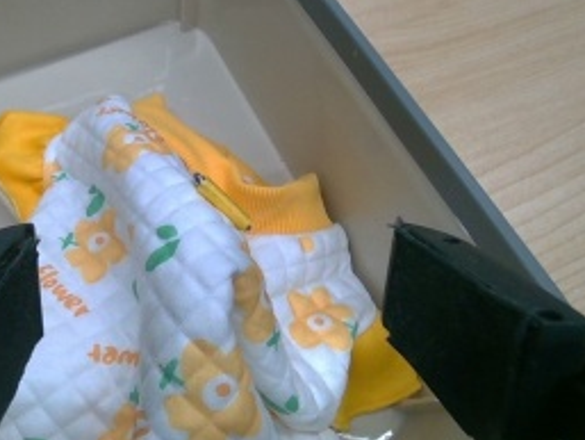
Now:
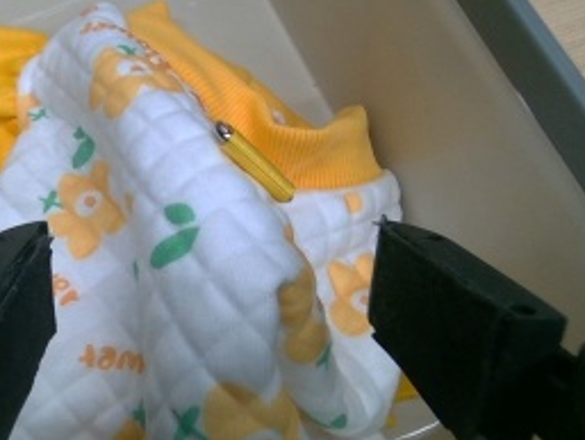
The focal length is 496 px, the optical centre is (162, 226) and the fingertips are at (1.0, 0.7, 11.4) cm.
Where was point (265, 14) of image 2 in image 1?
[242, 107]
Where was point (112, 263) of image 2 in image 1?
[116, 284]
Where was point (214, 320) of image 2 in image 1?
[188, 297]
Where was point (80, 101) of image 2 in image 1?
[95, 164]
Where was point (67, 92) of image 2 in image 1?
[84, 158]
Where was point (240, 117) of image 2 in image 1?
[218, 178]
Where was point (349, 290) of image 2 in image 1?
[306, 314]
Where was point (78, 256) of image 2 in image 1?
[89, 281]
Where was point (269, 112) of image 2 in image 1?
[241, 176]
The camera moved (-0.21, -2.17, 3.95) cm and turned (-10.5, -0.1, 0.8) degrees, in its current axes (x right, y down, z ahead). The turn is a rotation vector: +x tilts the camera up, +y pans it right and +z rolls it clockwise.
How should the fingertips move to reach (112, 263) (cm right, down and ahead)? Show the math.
Same point in image 1: (116, 284)
Lens distortion: small
Corrected for the turn = (116, 284) rotated by (10.5, 0.1, -0.8) degrees = (117, 193)
Parallax in y = 193 - 263 = -70 px
Pixels from centre = 193 - 226 = -33 px
Depth = (focal length * move down - pixels from centre * move ahead) / parallax = (496 * (-2.17) - (-33) * 3.95) / (-70) = (-1076.32 - (-130.35)) / (-70) = -945.97 / (-70) = 13.5 cm
Right of the camera = (x - centre x) * depth / focal length = (112 - 162) * 13.5 / 496 = -1.4 cm
Down from the camera = (y - centre y) * depth / focal length = (263 - 226) * 13.5 / 496 = 1.0 cm
Offset = (right, down, depth) - fingertips = (-1.4, 1.0, 13.5) - (1.0, 0.7, 11.4) = (-2.4, 0.3, 2.1) cm
If I closed now, would that point be between the fingertips? no
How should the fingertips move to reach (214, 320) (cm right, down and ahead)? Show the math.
Same point in image 1: (188, 297)
Lens distortion: small
Corrected for the turn = (188, 297) rotated by (10.5, 0.1, -0.8) degrees = (189, 205)
Parallax in y = 205 - 320 = -115 px
Pixels from centre = 205 - 226 = -21 px
Depth = (focal length * move down - pixels from centre * move ahead) / parallax = (496 * (-2.17) - (-21) * 3.95) / (-115) = (-1076.32 - (-82.95)) / (-115) = -993.37 / (-115) = 8.6 cm
Right of the camera = (x - centre x) * depth / focal length = (214 - 162) * 8.6 / 496 = 0.9 cm
Down from the camera = (y - centre y) * depth / focal length = (320 - 226) * 8.6 / 496 = 1.6 cm
Offset = (right, down, depth) - fingertips = (0.9, 1.6, 8.6) - (1.0, 0.7, 11.4) = (-0.1, 0.9, -2.8) cm
If I closed now, would that point be between the fingertips? maybe
